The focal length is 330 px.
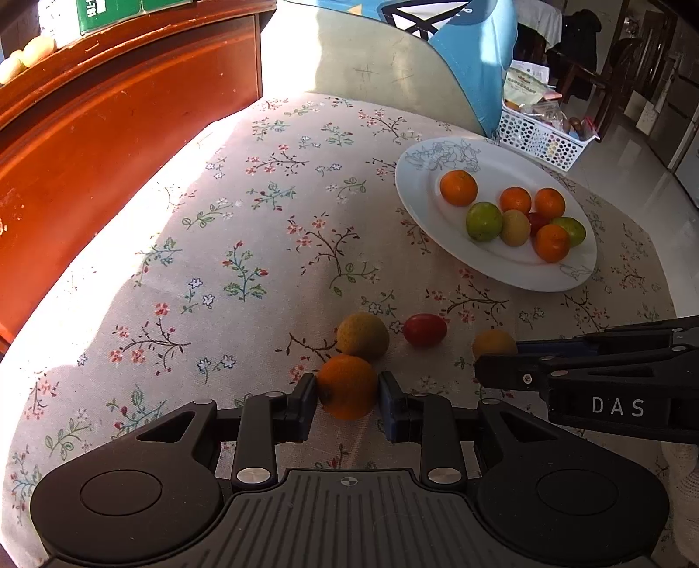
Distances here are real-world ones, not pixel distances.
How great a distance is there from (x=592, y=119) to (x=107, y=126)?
2.56 metres

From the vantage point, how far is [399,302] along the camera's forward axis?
0.21m

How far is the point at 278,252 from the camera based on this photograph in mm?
230

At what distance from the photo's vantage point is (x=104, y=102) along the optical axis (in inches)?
7.09

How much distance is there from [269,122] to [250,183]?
0.12 meters

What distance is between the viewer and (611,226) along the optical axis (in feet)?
0.96

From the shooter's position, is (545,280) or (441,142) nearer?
(545,280)

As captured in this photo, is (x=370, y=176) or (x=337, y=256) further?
(x=370, y=176)

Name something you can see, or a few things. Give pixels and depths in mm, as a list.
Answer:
- floral tablecloth (244,227): 241 mm
- small mandarin (347,387): 141 mm
- red wooden cabinet (109,131): 202 mm

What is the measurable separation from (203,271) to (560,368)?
0.22m

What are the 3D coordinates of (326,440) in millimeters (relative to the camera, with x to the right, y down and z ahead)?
(-12, 72, 158)

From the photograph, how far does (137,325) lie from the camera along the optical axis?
186 mm

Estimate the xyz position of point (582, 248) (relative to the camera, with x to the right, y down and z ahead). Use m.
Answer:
(0.213, -0.049, 0.242)

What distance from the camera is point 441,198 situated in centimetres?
26.7

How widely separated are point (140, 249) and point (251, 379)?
5.89 inches

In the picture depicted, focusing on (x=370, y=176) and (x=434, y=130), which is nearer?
(x=370, y=176)

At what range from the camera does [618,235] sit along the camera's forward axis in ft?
0.94

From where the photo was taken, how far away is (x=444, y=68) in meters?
0.30
